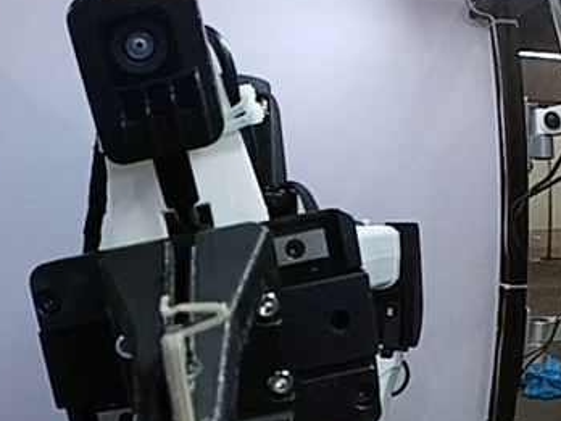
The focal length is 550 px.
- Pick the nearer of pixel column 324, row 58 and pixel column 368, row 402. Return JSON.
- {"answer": "pixel column 368, row 402"}
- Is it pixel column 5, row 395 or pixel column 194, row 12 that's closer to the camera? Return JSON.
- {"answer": "pixel column 194, row 12"}
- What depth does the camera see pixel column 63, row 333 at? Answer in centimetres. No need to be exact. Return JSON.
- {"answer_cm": 15}
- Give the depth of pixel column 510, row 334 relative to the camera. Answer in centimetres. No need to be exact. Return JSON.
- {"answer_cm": 70}
